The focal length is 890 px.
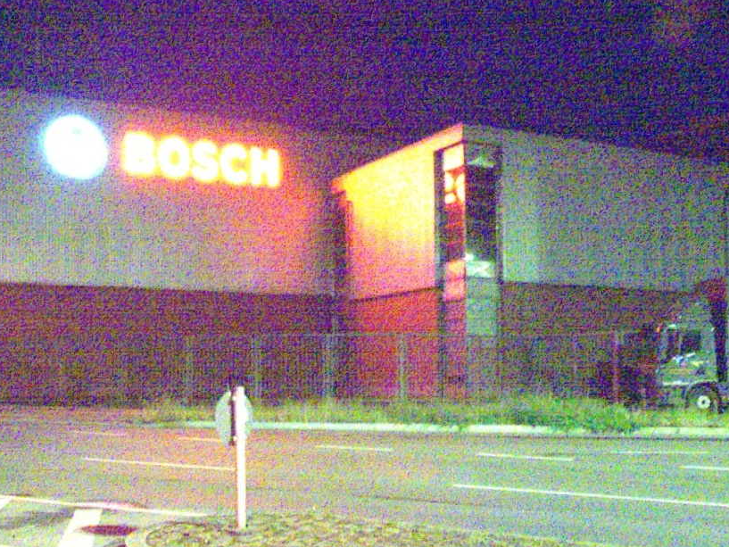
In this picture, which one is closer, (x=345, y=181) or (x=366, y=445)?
(x=366, y=445)

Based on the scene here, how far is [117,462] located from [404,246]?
22.8 m

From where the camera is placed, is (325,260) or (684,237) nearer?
(684,237)

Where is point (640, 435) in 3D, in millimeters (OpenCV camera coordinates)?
(5545, 3219, 18349)

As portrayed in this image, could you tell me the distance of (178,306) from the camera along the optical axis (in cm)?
3629

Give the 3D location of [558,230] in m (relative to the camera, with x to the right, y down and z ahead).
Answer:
(7.07, -1.48, 33.82)

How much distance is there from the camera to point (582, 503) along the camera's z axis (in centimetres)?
912

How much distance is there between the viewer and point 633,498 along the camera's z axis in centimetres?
929

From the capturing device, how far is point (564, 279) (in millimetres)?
33655

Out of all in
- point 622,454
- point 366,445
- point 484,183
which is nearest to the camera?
point 622,454

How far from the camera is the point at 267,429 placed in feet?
63.2

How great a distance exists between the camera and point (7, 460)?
507 inches

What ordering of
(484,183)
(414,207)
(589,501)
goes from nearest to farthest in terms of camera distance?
(589,501)
(414,207)
(484,183)

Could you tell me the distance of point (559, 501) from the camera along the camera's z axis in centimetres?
917

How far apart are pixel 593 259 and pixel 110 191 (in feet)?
62.4

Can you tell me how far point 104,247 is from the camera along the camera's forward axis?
34.9 m

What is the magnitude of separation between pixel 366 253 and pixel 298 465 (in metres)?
24.8

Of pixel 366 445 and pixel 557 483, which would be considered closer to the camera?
pixel 557 483

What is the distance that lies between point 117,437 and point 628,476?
10102 millimetres

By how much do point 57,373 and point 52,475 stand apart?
20.1 meters

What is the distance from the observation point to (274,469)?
39.5ft

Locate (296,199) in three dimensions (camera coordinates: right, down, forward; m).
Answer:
(-3.05, -3.17, 39.63)

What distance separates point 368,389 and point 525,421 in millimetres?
18186
